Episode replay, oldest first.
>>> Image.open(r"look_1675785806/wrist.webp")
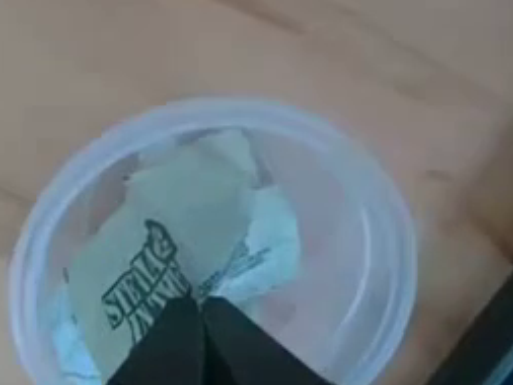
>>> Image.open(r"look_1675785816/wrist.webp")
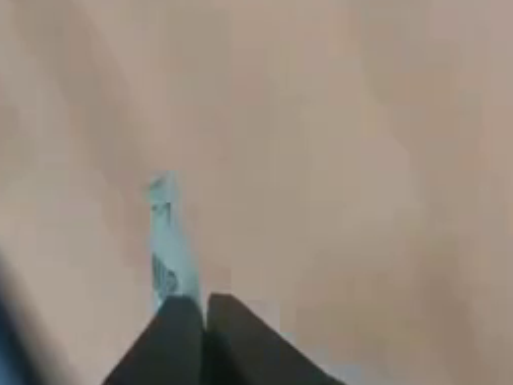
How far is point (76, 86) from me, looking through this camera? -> 270mm, roughly.
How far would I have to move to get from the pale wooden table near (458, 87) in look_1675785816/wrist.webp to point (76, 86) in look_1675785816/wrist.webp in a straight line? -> Close to 149mm.
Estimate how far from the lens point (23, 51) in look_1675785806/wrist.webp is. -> 182mm or so.
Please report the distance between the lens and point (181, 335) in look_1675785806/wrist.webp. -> The depth is 84mm.
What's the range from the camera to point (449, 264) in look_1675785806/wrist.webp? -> Point (449, 264) in look_1675785806/wrist.webp sits about 246mm away.
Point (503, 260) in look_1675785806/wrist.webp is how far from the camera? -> Approximately 251mm.
